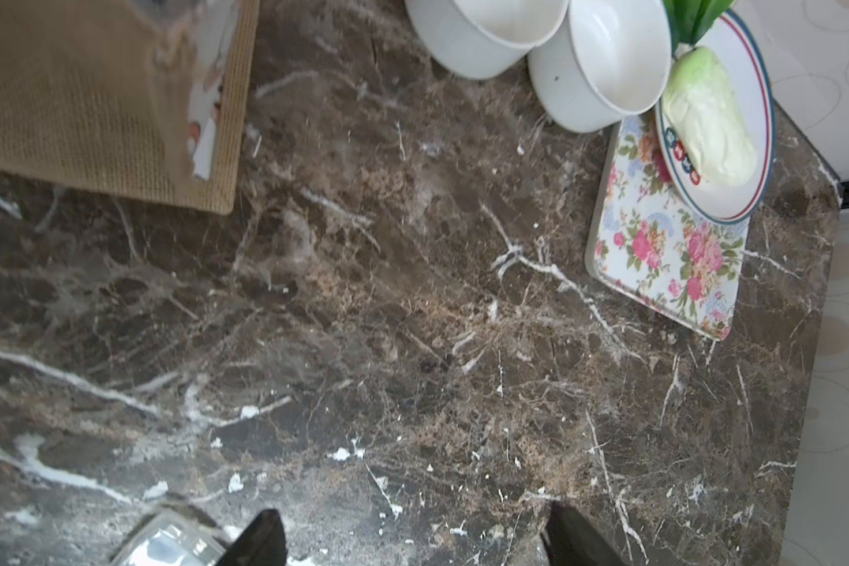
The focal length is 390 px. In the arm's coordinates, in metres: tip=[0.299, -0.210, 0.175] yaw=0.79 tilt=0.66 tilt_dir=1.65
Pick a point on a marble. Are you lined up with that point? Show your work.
Marble: at (112, 356)
Going straight down, the gripper lands at: (296, 403)
Offset right in the picture ≈ -0.092 m
Offset up in the picture ≈ 0.031 m
Picture right, in the arm's axes = (cos(yaw), sin(yaw)) = (cos(0.79), sin(0.79)) = (0.704, 0.710)
Picture up, in the arm's axes = (-sin(yaw), cos(yaw)) = (-0.710, 0.704)
Move = offset right × picture right + offset up × picture up = -0.092 × (0.704, 0.710) + 0.031 × (-0.710, 0.704) = (-0.087, -0.043) m
Goal = tip + move = (0.299, -0.210) + (-0.087, -0.043) = (0.212, -0.253) m
Distance to move = √((-0.087)² + (-0.043)²) = 0.097 m
Lined up (within 0.02 m)? 0.097 ≥ 0.02, so no
